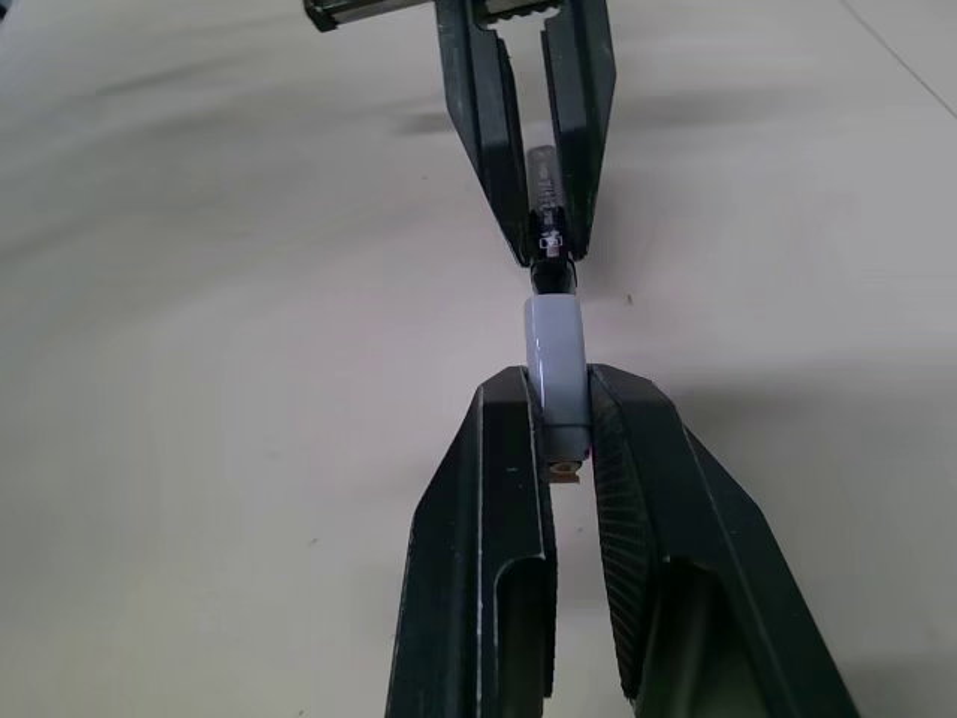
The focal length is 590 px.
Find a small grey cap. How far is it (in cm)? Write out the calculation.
Position in the image: (552, 358)
Endpoints: (551, 293), (564, 465)
Apparent size = √((564 − 551)² + (465 − 293)²) = 172 px
True size ≈ 2.8 cm
Distance = focal length × true size / apparent size = 590 × 2.8 / 172 = 9.6 cm
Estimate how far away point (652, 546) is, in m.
0.060
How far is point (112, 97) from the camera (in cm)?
27.0
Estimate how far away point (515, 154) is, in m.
0.132
